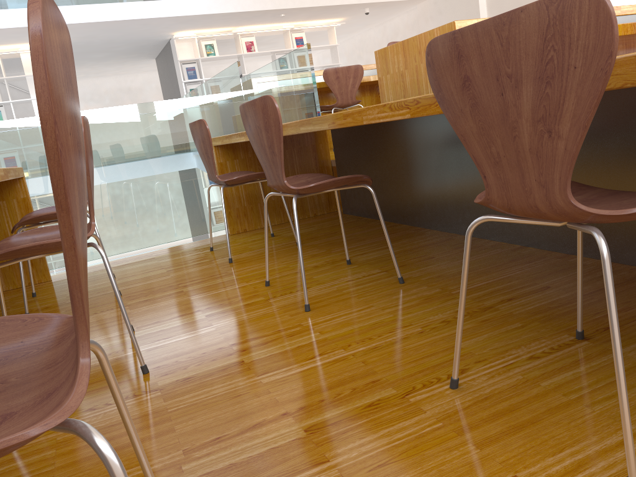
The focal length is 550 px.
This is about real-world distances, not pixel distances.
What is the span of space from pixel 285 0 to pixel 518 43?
804 centimetres

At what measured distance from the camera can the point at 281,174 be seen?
1.82 m

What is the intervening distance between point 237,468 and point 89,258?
2.44 m

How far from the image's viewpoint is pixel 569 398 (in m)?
1.04

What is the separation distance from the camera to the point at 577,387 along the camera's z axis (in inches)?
42.5

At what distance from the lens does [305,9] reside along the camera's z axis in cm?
838

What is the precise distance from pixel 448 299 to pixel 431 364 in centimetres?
45

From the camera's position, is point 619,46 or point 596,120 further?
point 619,46

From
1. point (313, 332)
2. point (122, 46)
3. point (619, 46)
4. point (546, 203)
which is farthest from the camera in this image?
point (122, 46)

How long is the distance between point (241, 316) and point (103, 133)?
1783 millimetres

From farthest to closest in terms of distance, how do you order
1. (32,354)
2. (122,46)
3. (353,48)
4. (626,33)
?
(353,48)
(122,46)
(626,33)
(32,354)

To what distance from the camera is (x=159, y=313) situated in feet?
6.59

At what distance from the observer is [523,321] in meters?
1.43

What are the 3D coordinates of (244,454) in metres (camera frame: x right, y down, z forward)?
(-0.14, 0.40, 1.03)

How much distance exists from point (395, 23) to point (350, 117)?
9.51 m

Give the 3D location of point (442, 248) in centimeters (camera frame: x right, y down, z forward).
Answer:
(52, 4, 230)

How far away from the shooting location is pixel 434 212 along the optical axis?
2638 mm

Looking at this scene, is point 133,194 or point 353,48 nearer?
point 133,194

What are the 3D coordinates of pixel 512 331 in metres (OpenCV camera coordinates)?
(0.49, 0.23, 1.38)

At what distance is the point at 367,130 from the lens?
120 inches

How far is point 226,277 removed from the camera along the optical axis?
2385 millimetres

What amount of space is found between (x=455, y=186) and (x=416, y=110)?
1.17 metres

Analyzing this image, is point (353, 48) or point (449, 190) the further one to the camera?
point (353, 48)
